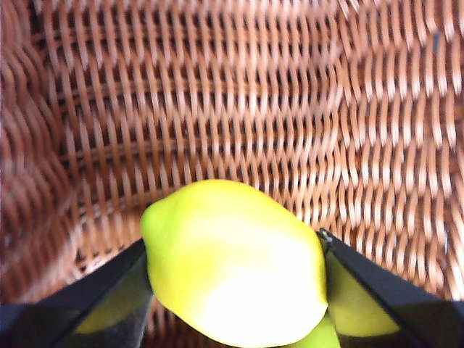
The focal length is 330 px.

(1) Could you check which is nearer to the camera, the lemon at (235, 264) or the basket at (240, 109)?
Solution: the lemon
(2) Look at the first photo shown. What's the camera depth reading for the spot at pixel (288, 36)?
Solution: about 155 mm
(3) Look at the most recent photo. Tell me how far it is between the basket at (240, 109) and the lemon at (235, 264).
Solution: about 77 mm
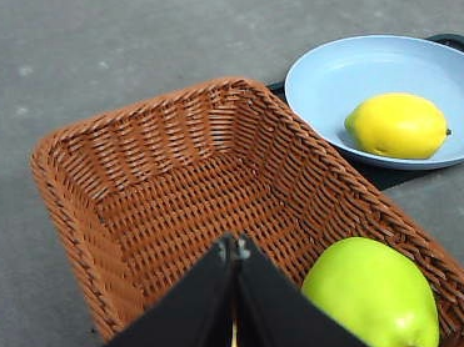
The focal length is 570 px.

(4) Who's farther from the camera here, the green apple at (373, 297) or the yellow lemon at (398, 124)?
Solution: the yellow lemon
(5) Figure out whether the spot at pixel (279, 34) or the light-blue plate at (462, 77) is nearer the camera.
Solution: the light-blue plate at (462, 77)
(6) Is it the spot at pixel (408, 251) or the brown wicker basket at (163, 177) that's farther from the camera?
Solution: the brown wicker basket at (163, 177)
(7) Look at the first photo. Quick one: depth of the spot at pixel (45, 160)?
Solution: about 121 mm
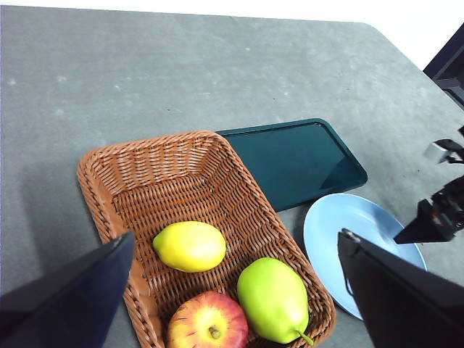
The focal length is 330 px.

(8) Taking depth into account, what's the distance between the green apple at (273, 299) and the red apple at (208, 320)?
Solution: about 68 mm
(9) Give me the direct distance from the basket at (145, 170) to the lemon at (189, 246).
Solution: about 136 mm
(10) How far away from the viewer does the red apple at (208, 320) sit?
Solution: about 296 mm
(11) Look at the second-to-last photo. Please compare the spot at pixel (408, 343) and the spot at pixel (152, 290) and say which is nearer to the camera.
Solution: the spot at pixel (408, 343)
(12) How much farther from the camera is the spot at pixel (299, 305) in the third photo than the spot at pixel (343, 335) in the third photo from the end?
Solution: 214 mm
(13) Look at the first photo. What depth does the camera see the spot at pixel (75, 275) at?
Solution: about 141 mm
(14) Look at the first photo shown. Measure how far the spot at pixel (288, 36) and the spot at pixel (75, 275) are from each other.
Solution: about 143 mm
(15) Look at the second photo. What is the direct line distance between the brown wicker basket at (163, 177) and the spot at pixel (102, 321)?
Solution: about 174 mm
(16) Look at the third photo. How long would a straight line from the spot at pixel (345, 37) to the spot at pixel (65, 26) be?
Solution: about 748 mm
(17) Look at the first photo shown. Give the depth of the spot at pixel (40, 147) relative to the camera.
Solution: about 118 mm
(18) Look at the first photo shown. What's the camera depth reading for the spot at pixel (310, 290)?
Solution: about 108 mm
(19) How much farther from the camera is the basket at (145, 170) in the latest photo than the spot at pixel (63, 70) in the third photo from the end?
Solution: 306 mm
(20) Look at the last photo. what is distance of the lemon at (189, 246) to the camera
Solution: about 348 mm
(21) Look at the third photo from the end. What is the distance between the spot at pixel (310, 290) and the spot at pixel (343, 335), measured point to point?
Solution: about 21 mm
